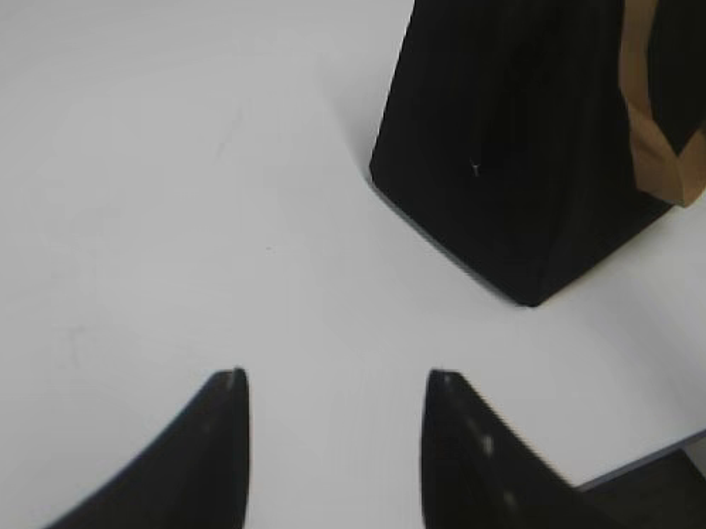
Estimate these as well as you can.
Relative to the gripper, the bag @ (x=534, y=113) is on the right.
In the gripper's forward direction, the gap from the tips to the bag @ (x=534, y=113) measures 26 cm.
